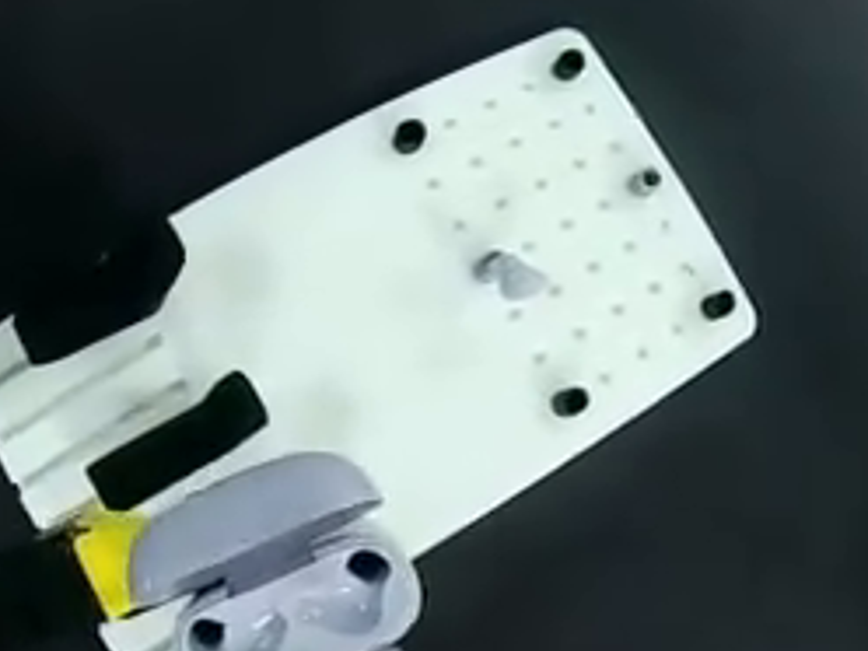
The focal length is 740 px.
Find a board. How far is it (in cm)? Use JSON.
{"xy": [400, 299], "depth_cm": 27.5}
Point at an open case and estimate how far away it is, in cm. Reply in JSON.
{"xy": [285, 607], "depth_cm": 13.7}
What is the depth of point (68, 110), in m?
0.26
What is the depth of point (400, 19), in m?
0.28
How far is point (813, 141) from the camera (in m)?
0.32
